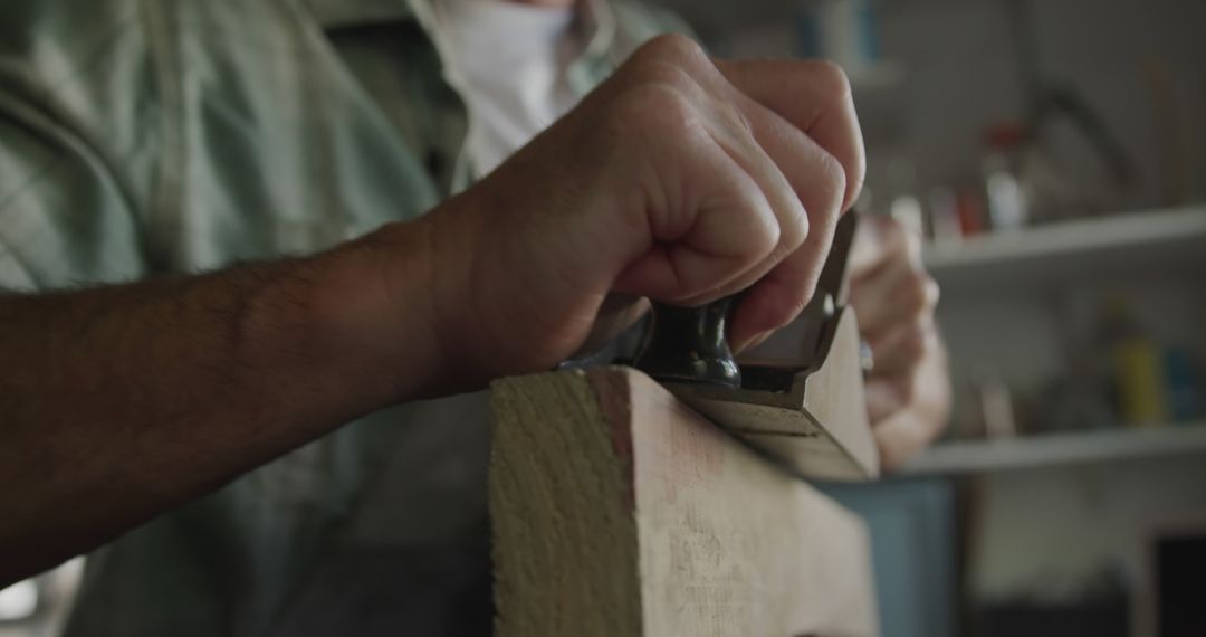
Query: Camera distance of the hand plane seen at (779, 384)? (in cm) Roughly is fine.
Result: about 48 centimeters
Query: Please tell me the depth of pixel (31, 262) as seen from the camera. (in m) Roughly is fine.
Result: about 0.66 meters
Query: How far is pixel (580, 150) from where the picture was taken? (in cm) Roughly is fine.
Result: about 45 centimeters
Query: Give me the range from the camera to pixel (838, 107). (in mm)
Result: about 511 millimeters
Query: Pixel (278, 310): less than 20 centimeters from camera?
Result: nope
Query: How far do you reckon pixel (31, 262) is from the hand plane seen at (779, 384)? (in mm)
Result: about 332 millimeters
